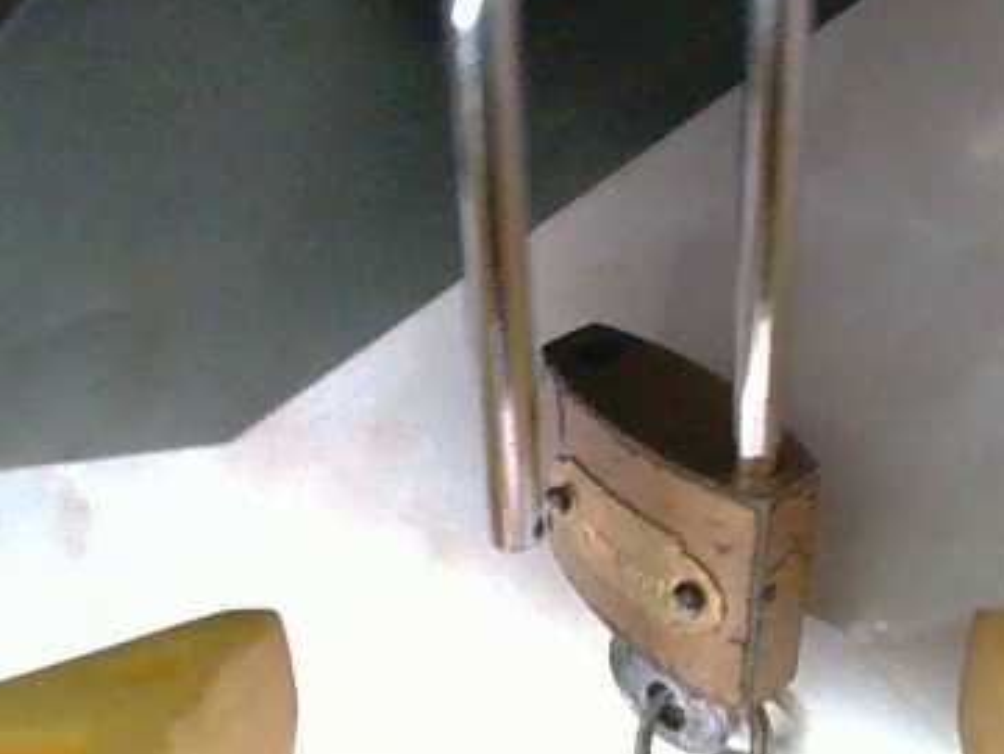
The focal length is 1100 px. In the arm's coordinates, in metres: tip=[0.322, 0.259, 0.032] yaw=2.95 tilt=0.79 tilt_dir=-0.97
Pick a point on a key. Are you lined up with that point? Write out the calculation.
Key: at (691, 730)
Going straight down, the gripper lands at: (674, 647)
Gap right in the image ≈ -0.008 m
Gap up in the image ≈ -0.014 m
Image right, in the arm's axes = (cos(yaw), sin(yaw)) = (cos(2.95), sin(2.95)) = (-0.982, 0.190)
Image up, in the arm's axes = (-sin(yaw), cos(yaw)) = (-0.190, -0.982)
Move = gap right · image right + gap up · image up = -0.008 · (-0.982, 0.190) + (-0.014) · (-0.190, -0.982) = (0.011, 0.012) m
Goal = tip + move = (0.322, 0.259) + (0.011, 0.012) = (0.333, 0.271) m
Distance to move = √(0.011² + 0.012²) = 0.016 m
Lined up (within 0.02 m)? 0.016 < 0.02, so yes
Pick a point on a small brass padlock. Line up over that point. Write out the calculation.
Small brass padlock: at (677, 521)
Going straight down, the gripper lands at: (674, 647)
Gap right in the image ≈ 0.003 m
Gap up in the image ≈ 0.012 m
Image right, in the arm's axes = (cos(yaw), sin(yaw)) = (cos(2.95), sin(2.95)) = (-0.982, 0.190)
Image up, in the arm's axes = (-sin(yaw), cos(yaw)) = (-0.190, -0.982)
Move = gap right · image right + gap up · image up = 0.003 · (-0.982, 0.190) + 0.012 · (-0.190, -0.982) = (-0.005, -0.011) m
Goal = tip + move = (0.322, 0.259) + (-0.005, -0.011) = (0.317, 0.248) m
Distance to move = √((-0.005)² + (-0.011)²) = 0.012 m
Lined up before moving (within 0.02 m)? 0.012 < 0.02, so yes
